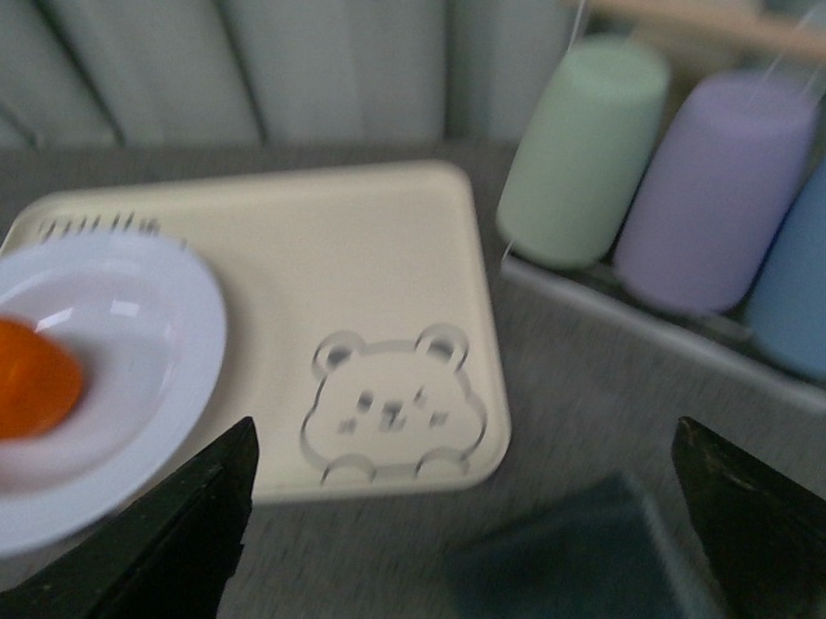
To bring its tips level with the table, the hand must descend 21.1 cm.
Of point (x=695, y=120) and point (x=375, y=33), point (x=375, y=33) is lower.
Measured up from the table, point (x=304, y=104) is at 3.8 cm.
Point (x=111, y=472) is 2.6 cm above the table.
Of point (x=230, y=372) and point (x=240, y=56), point (x=240, y=56) is higher.
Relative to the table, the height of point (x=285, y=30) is 10.6 cm.
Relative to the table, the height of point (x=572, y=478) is 0.0 cm.
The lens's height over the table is 30.8 cm.
